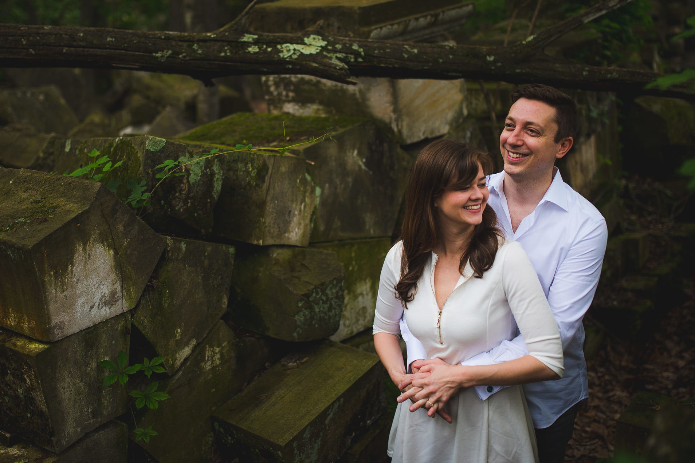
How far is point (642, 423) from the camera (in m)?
2.64
